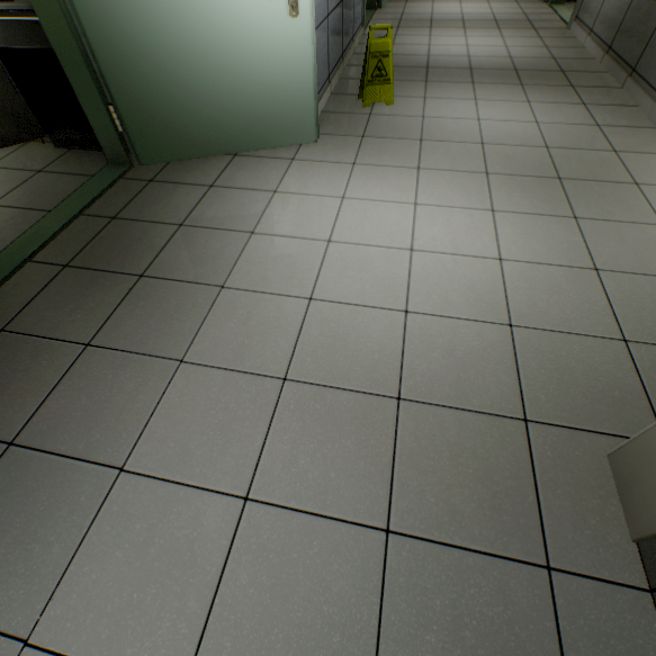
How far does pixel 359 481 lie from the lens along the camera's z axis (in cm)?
132

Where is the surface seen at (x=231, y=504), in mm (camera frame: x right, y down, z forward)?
(-343, 623, 1280)

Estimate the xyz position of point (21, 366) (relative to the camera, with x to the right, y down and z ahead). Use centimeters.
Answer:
(-144, 18, 167)

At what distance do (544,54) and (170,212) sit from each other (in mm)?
5067

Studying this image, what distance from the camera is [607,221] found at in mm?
2281

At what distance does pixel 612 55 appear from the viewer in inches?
158

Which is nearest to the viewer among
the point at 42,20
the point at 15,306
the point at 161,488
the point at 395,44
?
the point at 161,488

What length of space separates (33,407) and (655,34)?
5577 mm

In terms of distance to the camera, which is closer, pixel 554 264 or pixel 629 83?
pixel 554 264

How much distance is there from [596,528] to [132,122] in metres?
3.46

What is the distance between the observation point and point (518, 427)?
1442mm

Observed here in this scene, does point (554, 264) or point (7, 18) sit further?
point (7, 18)

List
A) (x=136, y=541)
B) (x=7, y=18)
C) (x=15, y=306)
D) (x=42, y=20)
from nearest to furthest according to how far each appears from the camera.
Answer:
(x=136, y=541) < (x=15, y=306) < (x=42, y=20) < (x=7, y=18)

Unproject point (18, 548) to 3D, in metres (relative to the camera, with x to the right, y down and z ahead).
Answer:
(-1.04, 0.74, 1.20)

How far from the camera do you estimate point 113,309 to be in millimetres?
1885

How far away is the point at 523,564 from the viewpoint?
3.80ft

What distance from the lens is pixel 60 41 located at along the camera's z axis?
2.24 metres

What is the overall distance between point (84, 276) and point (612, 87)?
517 centimetres

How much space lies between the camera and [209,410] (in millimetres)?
1511

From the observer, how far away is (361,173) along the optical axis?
273 cm

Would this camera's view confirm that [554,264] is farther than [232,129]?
No

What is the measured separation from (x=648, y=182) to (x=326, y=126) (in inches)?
99.7

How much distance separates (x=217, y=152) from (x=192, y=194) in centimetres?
54
